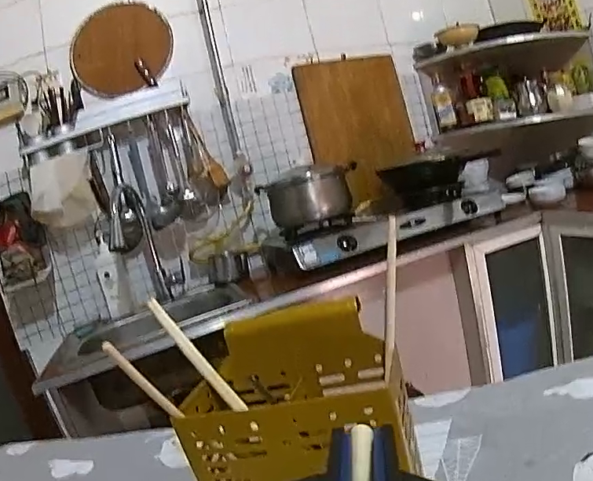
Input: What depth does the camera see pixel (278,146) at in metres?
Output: About 1.75 m.
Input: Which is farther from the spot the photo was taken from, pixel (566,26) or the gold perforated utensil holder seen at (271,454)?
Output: Pixel (566,26).
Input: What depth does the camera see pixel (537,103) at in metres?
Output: About 1.65 m.
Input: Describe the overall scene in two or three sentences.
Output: This is a tilted view of a home kitchen with tiled walls, a sink, a gas stove with cookware on it, and shelves of bottles and jars. Ladles and other utensils hang from a rack on the left, and wooden boards are propped against the wall. In the foreground, a mustard-yellow perforated holder with a few pale sticks in it stands on a grey and white surface.
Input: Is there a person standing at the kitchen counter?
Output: No, nobody is there.
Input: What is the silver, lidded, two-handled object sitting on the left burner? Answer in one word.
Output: Pot
